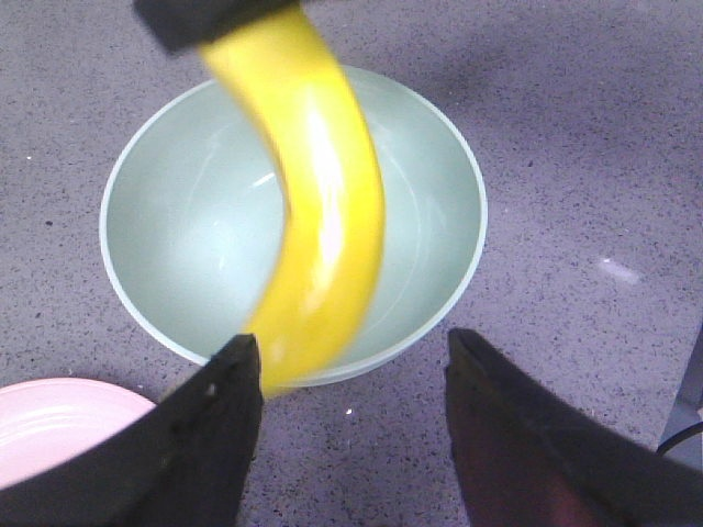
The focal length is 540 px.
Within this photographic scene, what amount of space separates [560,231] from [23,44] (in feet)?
1.50

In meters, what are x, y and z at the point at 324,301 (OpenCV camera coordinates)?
(-0.009, 0.019, 0.171)

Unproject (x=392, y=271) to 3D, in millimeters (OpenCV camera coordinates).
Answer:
(26, 19, 341)

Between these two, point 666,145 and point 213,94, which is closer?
point 213,94

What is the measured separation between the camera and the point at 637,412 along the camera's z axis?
32.2 cm

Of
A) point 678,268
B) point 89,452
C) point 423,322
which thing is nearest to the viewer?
point 89,452

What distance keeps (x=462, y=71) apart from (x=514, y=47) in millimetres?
57

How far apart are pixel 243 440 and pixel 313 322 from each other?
0.08m

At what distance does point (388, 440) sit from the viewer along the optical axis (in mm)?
309

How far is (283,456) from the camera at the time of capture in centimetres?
30.3

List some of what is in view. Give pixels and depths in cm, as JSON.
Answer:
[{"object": "banana", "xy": [330, 219], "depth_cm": 16.6}, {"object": "empty bowl", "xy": [177, 219], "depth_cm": 31.7}]

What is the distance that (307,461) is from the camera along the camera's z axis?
0.990 feet

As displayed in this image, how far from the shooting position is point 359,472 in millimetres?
300

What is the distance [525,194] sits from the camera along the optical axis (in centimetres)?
40.0

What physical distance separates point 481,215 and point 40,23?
1.404ft

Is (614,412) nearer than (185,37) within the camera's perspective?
No

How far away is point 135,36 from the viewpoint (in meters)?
0.47

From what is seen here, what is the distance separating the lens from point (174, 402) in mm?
82
